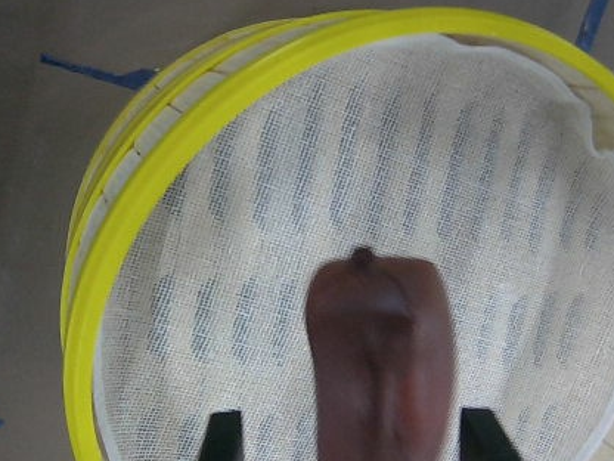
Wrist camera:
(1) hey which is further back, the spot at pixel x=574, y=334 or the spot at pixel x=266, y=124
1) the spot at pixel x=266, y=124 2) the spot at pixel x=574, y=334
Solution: 2
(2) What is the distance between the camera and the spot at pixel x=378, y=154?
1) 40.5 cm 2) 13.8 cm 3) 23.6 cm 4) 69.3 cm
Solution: 3
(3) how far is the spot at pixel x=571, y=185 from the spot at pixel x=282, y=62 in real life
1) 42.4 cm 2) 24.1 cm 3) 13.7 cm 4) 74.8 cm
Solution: 3
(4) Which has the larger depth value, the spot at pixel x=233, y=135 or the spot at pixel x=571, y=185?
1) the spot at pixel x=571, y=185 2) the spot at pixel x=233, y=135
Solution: 1
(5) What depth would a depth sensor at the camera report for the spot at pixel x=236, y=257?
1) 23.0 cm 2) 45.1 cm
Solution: 1
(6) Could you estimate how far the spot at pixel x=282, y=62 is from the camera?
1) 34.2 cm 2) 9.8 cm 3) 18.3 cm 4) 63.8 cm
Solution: 3
